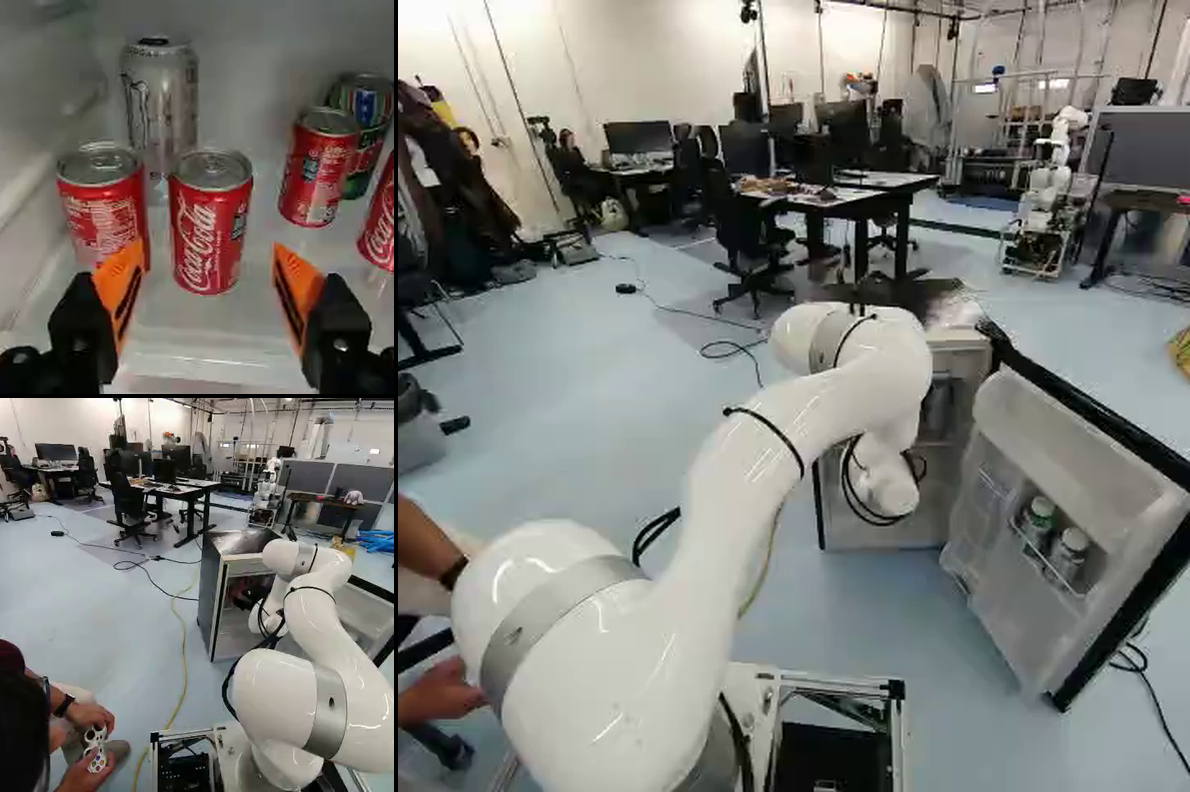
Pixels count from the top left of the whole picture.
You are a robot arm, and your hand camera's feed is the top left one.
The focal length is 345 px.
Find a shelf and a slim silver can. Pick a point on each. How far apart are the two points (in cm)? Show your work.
Shelf: pixel (209, 354), depth ≈ 23.3 cm
Slim silver can: pixel (160, 108), depth ≈ 28.0 cm
Difference across the image ≈ 18.3 cm
Depth difference = 28.0 - 23.3 = 4.7 cm
Straight-line distance = √(difference across the image² + depth difference²) = √(18.3² + 4.7²) = 18.9 cm
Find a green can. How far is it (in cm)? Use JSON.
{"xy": [365, 111], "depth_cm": 30.7}
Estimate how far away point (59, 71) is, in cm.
28.2
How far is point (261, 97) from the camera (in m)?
0.37
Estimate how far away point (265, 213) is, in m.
0.36
